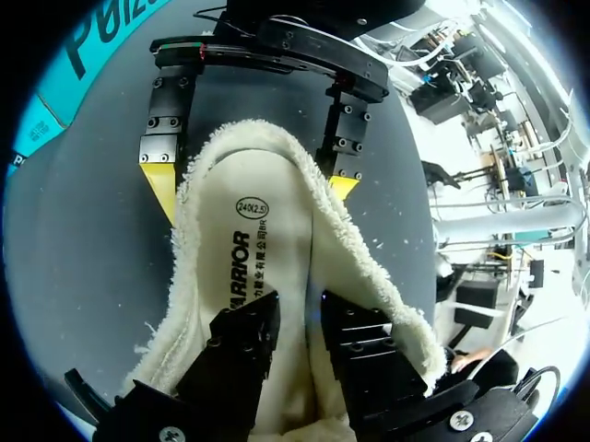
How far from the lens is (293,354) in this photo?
100mm

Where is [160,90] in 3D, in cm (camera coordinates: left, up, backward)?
(6.4, 6.2, -5.5)

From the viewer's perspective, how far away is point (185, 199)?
8.3 cm

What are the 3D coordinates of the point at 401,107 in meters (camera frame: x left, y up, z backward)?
(-0.149, 0.177, -0.220)

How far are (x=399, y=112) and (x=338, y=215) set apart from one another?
23.4 centimetres

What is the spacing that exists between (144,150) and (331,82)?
19.3 centimetres

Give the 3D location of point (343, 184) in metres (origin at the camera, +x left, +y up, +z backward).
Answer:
(-0.025, 0.024, -0.110)

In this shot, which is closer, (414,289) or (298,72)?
(298,72)

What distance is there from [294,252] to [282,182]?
0.127 feet

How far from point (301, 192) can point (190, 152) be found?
0.274 ft

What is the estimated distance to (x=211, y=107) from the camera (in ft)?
0.39

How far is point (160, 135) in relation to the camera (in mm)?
63

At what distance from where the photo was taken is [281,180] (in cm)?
10.1

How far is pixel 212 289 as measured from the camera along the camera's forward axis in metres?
0.09

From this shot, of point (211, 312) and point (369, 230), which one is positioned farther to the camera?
point (369, 230)

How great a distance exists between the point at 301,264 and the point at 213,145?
0.08 meters

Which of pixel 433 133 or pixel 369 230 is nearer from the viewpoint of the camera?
pixel 369 230

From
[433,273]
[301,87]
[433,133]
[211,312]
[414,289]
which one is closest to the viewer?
[211,312]

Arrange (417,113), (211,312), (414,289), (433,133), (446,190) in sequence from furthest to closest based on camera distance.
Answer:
(433,133)
(417,113)
(446,190)
(414,289)
(211,312)

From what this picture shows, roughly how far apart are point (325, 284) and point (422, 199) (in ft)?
0.60

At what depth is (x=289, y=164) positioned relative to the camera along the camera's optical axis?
0.332 ft

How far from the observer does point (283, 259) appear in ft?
0.35

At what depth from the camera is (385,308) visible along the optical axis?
0.07m
